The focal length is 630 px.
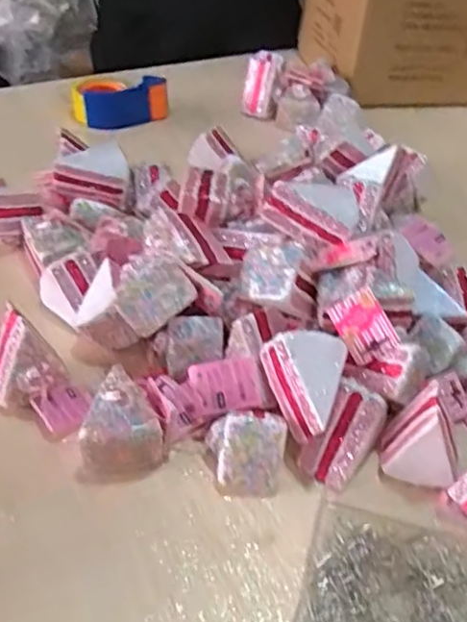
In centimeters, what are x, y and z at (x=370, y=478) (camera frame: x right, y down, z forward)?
(12.4, 15.1, 55.7)

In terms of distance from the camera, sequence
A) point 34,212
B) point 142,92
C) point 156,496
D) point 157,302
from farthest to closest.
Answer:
1. point 142,92
2. point 34,212
3. point 157,302
4. point 156,496

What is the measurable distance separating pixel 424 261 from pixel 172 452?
351 mm

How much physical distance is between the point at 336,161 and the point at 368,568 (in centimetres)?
51.3

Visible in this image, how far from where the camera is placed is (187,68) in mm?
1311

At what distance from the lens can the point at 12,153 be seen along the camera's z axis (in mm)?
1115

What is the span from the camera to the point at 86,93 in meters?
1.082

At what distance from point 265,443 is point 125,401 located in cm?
12.8

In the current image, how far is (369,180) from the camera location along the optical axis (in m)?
0.760

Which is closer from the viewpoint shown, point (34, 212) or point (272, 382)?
point (272, 382)

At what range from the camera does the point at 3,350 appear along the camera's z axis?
0.599 m

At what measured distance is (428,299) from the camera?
680mm

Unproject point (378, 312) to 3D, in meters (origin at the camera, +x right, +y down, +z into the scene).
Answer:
(0.135, 0.002, 0.580)

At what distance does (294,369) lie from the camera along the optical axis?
553 millimetres

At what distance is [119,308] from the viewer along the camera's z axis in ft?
2.006

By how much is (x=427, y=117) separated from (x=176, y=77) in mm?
505

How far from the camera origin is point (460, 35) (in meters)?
1.196

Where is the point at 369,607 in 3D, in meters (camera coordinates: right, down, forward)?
(0.105, 0.227, 0.471)

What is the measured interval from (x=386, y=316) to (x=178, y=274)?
0.663 feet

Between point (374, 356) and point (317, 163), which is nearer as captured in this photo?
point (374, 356)

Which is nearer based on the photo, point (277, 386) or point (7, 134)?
point (277, 386)

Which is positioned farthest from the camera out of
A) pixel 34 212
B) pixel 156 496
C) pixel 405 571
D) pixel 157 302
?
pixel 34 212

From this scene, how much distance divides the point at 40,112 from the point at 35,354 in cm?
65.7
